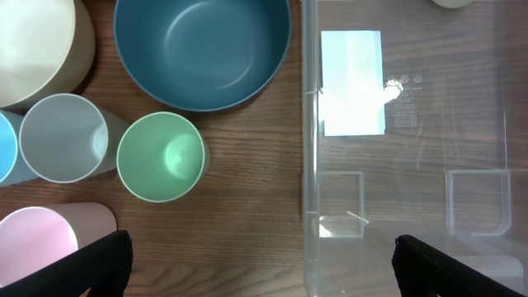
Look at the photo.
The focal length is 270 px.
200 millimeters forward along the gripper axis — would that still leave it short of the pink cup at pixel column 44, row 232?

No.

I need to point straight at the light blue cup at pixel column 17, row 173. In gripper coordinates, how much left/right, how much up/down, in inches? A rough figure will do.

9 inches to the left, 2 inches down.

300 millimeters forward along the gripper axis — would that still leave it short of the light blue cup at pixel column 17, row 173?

No.

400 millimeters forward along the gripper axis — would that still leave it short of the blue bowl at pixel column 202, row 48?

No.

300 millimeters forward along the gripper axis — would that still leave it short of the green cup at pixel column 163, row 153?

No.

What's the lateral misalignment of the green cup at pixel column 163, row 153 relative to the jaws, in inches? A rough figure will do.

5 inches to the left.

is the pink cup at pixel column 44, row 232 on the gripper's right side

No.

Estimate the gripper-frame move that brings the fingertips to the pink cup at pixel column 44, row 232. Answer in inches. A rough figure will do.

9 inches to the left, 5 inches down, 5 inches forward.

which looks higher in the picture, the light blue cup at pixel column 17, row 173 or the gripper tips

The light blue cup at pixel column 17, row 173.

